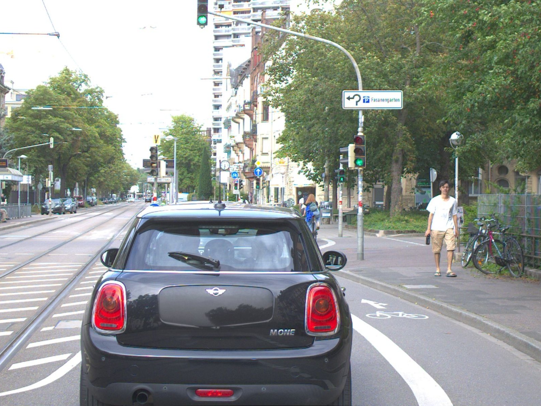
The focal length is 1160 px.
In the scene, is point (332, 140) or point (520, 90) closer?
point (520, 90)

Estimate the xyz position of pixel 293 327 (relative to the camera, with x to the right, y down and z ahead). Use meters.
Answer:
(0.13, 0.71, 6.72)

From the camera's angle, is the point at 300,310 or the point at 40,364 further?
the point at 40,364

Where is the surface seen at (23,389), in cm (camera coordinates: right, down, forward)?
(-196, 148, 921)

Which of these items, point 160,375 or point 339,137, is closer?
point 160,375

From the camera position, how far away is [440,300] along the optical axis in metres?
16.6

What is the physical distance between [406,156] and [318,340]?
146 feet

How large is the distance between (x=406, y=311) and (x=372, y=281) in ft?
17.8

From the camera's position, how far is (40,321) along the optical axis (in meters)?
14.5

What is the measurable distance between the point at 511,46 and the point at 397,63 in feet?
112

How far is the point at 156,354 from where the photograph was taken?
665 centimetres

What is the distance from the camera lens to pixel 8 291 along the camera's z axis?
1881 centimetres

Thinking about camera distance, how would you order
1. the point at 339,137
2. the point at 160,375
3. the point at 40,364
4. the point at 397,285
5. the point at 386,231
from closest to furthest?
the point at 160,375
the point at 40,364
the point at 397,285
the point at 386,231
the point at 339,137

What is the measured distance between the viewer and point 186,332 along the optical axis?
6.70 meters

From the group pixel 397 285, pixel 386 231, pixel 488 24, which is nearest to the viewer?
pixel 488 24

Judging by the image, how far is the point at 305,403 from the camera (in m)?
6.54

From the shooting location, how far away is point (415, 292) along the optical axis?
1795 cm

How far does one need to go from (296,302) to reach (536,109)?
33.3 ft

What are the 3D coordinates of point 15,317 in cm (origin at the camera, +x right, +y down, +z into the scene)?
(-325, 146, 1476)

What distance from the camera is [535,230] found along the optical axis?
69.0 feet

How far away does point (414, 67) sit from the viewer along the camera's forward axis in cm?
4938

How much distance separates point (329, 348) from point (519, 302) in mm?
10014

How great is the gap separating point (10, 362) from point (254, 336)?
16.3 ft
